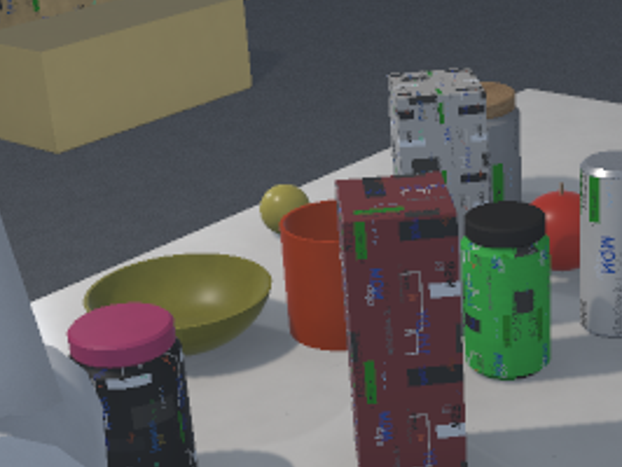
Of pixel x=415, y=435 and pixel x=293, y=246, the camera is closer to pixel x=415, y=435.
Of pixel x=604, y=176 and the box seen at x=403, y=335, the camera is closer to the box seen at x=403, y=335.
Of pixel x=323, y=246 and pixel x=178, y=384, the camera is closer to pixel x=178, y=384.
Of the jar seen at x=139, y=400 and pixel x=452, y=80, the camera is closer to the jar seen at x=139, y=400.
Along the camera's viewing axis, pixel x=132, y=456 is 83.4cm out.
